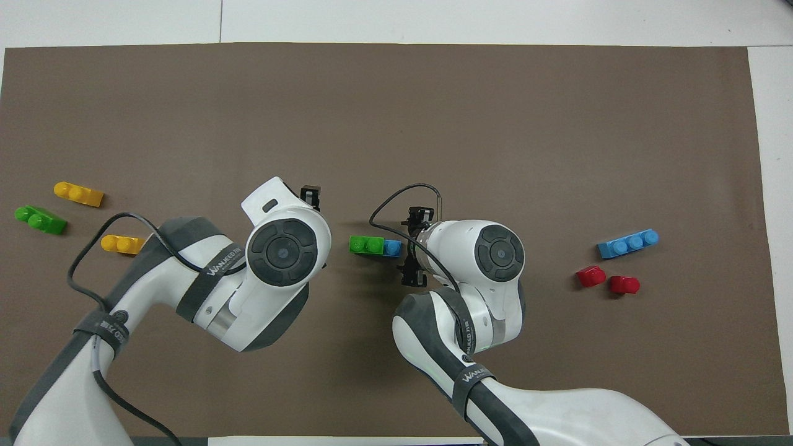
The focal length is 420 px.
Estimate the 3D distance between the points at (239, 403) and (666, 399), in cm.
82.1
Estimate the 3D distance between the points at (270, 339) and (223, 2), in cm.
78.3
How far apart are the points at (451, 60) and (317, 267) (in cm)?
62.3
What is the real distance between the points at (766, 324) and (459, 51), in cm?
82.2
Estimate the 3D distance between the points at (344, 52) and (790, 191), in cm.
96.0
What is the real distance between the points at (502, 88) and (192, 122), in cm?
64.9
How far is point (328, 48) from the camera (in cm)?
89.3
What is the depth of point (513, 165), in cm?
87.5
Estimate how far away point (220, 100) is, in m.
0.886
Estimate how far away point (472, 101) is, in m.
0.885
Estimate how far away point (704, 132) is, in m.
0.881
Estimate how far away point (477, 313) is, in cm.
54.0
